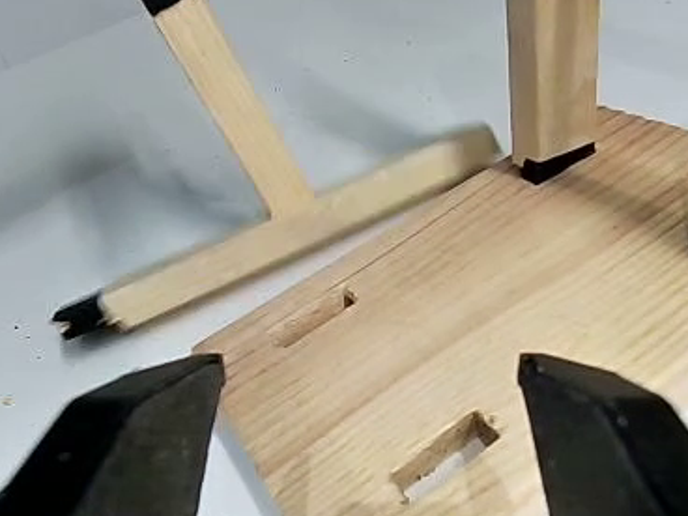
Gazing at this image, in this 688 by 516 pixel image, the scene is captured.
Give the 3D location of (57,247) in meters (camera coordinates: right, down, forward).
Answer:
(-0.181, -0.004, 0.384)

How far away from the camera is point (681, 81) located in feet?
1.027

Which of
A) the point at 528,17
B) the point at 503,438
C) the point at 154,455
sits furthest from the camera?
the point at 528,17

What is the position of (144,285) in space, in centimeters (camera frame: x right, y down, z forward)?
(-9.5, 1.4, 28.4)

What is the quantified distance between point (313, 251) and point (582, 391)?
226mm

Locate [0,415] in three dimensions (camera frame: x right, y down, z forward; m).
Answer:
(-0.162, 0.076, 0.278)

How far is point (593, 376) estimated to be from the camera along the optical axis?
0.085 m

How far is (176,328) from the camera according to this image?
0.286 m

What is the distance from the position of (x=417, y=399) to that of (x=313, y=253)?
13.2 cm

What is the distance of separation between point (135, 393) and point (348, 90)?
38.1cm

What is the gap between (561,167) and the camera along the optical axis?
25.0 cm

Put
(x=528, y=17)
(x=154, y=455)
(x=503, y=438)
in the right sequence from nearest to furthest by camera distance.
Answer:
(x=154, y=455) < (x=503, y=438) < (x=528, y=17)

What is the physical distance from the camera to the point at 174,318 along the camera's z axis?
292 mm

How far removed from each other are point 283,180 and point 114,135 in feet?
0.855

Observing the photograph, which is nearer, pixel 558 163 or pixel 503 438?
pixel 503 438

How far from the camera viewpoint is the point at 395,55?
453 mm

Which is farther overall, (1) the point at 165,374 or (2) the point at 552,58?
(2) the point at 552,58

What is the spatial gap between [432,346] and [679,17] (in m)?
0.312

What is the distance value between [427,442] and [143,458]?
11.0cm

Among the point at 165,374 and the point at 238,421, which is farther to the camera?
the point at 238,421

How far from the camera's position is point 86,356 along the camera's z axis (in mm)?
291

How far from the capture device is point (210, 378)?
97 mm

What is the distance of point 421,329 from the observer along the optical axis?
0.202 m
